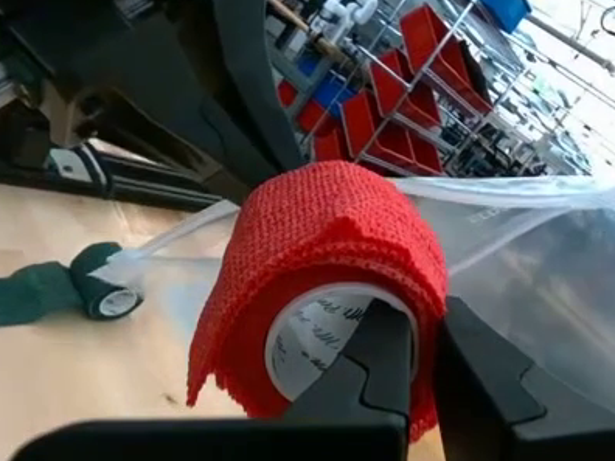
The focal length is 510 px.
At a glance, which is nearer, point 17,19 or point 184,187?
point 17,19

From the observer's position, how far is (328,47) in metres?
3.248

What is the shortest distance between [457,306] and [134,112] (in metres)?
0.106

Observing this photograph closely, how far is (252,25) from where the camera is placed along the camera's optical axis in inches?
5.72

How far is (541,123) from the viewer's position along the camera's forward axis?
3764 mm

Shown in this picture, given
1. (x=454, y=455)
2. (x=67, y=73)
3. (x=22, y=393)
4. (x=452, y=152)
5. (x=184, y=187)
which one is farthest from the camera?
(x=452, y=152)

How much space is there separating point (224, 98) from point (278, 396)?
92 millimetres

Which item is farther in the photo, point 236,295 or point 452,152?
point 452,152

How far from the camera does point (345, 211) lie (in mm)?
95

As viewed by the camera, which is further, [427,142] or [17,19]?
[427,142]

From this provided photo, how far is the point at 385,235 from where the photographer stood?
0.091m

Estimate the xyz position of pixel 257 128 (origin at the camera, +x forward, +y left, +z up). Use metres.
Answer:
(0.152, 0.014, 0.030)

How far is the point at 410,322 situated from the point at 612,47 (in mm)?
4264

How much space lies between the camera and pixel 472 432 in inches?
2.67

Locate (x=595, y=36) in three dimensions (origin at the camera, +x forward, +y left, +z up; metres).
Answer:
(3.501, -2.169, 1.468)

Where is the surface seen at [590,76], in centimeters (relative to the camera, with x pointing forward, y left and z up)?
(354.2, -215.3, 117.2)

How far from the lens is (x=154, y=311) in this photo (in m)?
0.494

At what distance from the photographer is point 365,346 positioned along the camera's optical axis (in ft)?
0.251

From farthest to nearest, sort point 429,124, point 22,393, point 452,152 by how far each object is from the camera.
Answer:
point 452,152
point 429,124
point 22,393

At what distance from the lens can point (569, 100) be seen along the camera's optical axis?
364.8 cm

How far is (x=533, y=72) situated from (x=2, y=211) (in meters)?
4.087

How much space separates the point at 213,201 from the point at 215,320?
62.5 cm

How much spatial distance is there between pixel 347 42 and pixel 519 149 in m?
1.662
